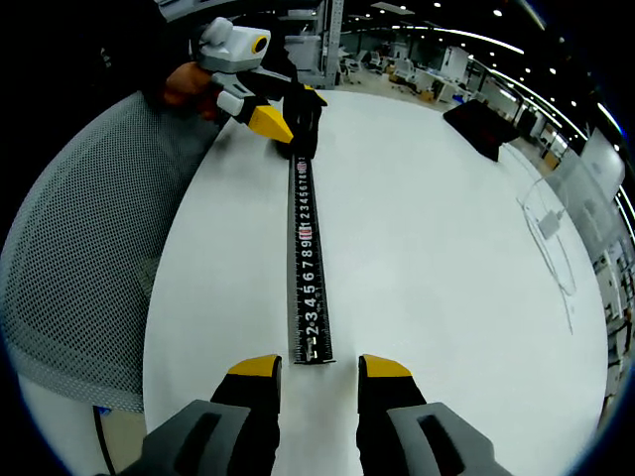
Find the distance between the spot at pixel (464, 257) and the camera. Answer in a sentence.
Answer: The distance from the camera to the spot at pixel (464, 257) is 7in.
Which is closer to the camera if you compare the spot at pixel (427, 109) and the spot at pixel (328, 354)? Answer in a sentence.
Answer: In the depth comparison of the spot at pixel (427, 109) and the spot at pixel (328, 354), the closer one is the spot at pixel (328, 354).
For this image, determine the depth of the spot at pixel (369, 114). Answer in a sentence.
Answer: The photo places the spot at pixel (369, 114) at a depth of 15in.
